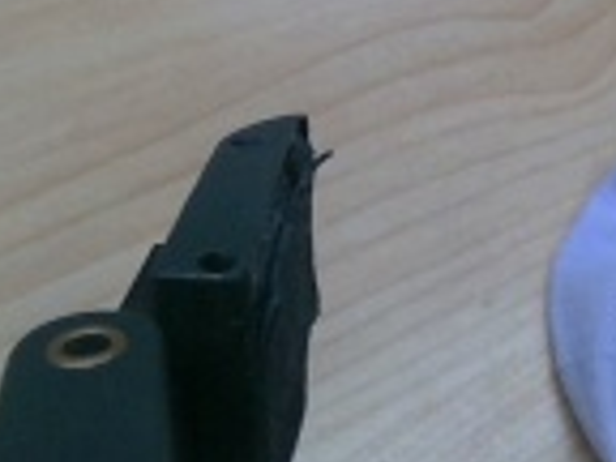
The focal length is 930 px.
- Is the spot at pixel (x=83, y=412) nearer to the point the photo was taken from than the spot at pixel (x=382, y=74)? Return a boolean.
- True
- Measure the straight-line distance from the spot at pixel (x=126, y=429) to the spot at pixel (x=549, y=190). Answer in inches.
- 6 inches.
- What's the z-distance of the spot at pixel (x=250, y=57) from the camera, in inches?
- 9 inches.
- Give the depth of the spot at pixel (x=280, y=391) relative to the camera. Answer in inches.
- 3 inches.
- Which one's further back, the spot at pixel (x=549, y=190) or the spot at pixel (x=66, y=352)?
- The spot at pixel (x=549, y=190).
